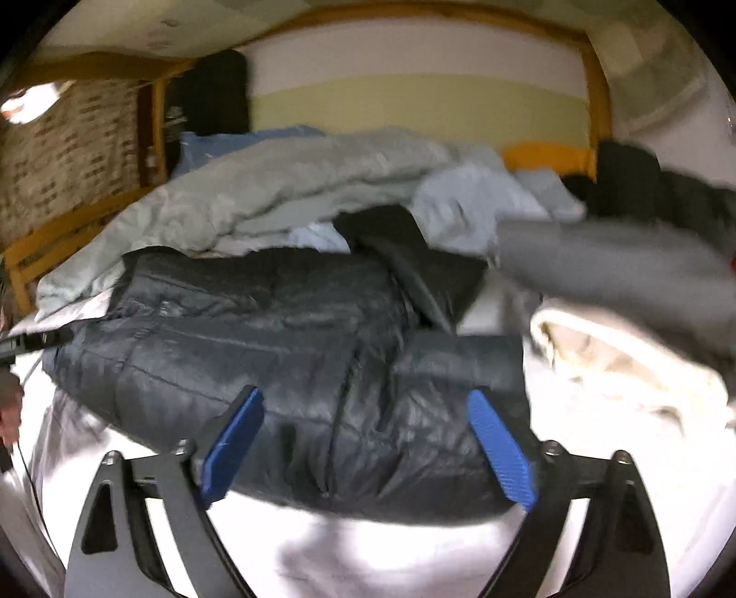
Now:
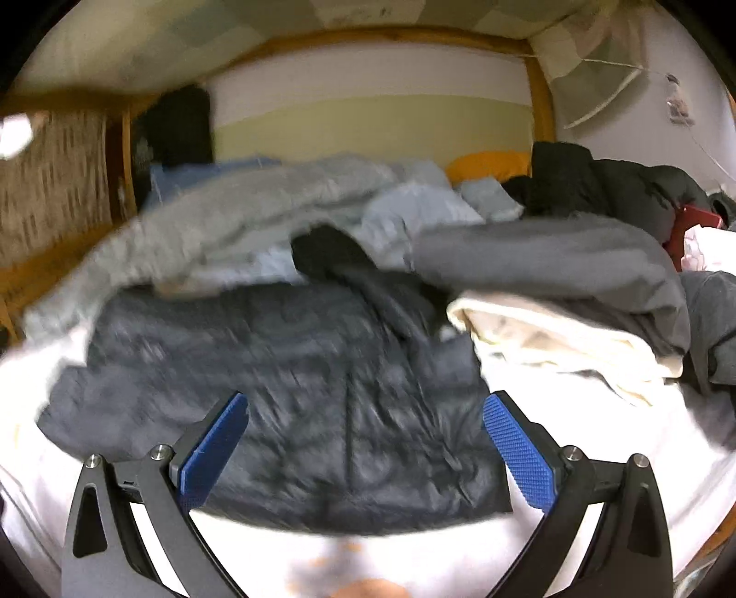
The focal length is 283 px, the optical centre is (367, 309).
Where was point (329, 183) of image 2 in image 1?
[378, 158]
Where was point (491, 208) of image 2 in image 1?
[552, 201]
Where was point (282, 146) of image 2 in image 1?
[325, 117]
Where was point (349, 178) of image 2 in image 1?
[400, 154]
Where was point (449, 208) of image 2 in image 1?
[511, 197]
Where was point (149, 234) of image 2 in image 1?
[176, 201]
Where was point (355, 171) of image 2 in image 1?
[407, 147]
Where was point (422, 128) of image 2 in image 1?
[477, 110]
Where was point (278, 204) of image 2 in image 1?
[320, 176]
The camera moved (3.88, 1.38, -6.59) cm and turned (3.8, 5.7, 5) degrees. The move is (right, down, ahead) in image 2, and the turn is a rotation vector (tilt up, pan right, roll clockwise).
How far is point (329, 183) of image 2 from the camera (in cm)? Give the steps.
Match in image 1: (378, 158)
Lens distortion: too large to triangulate
Depth by eye ≈ 75.2 cm
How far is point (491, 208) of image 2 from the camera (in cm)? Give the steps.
Match in image 1: (552, 201)
Lens distortion: too large to triangulate
Depth by eye ≈ 72.1 cm
